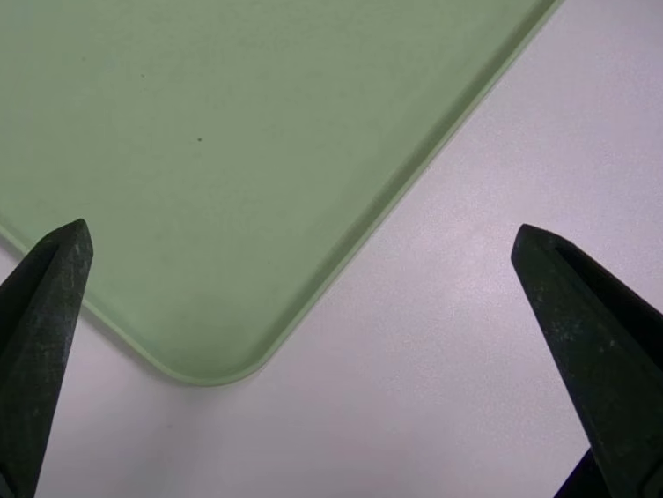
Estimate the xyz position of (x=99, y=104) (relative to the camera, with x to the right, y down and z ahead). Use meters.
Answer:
(-0.106, -0.066, 0.250)

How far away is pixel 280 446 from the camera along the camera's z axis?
0.816 feet

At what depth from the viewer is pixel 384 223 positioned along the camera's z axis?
0.27 metres

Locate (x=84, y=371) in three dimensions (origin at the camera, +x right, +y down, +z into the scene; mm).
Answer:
(-108, 54, 236)

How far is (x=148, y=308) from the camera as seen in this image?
0.798ft

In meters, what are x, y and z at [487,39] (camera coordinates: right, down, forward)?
(0.075, -0.102, 0.290)

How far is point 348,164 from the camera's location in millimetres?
269

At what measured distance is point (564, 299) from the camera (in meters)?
0.11

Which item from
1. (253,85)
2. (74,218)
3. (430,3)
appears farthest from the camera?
(430,3)

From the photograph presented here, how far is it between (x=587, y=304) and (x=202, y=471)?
0.635 feet

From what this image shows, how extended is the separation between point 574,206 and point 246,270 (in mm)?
161

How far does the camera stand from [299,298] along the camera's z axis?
0.26 meters

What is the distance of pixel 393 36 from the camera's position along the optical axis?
0.921ft

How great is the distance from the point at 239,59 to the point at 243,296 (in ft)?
0.36

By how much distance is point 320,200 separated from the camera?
264mm

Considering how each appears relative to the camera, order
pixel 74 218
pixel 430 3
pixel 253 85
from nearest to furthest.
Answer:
pixel 74 218, pixel 253 85, pixel 430 3

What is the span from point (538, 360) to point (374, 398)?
80 millimetres

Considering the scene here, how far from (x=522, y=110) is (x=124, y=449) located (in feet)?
0.80

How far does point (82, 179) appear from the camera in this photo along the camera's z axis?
0.24 metres

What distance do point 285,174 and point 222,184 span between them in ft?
0.10

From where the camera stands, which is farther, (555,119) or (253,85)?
(555,119)

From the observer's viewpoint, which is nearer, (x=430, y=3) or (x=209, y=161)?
(x=209, y=161)

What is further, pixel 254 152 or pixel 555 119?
pixel 555 119
